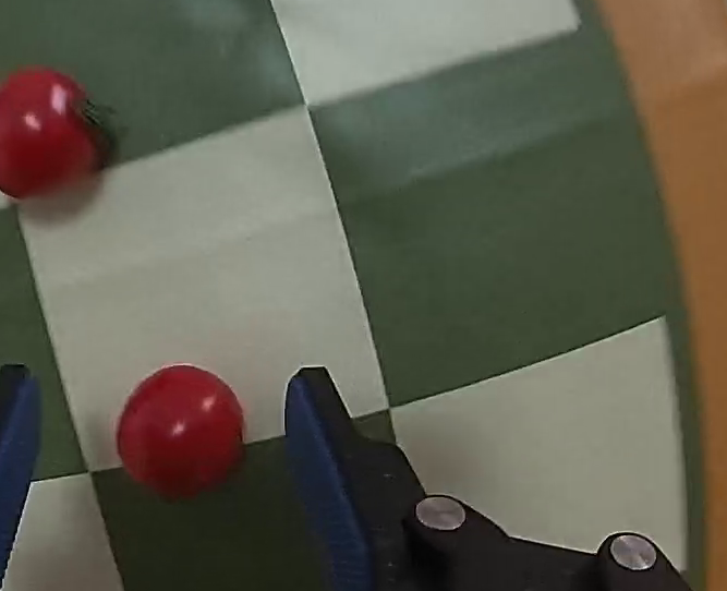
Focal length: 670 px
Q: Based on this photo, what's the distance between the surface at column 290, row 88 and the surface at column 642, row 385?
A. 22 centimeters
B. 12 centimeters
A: B. 12 centimeters
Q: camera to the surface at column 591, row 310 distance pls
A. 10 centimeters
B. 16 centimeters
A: B. 16 centimeters
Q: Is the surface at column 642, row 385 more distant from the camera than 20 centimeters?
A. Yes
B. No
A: B. No
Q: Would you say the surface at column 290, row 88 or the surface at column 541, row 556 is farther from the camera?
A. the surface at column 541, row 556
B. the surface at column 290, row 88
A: B. the surface at column 290, row 88
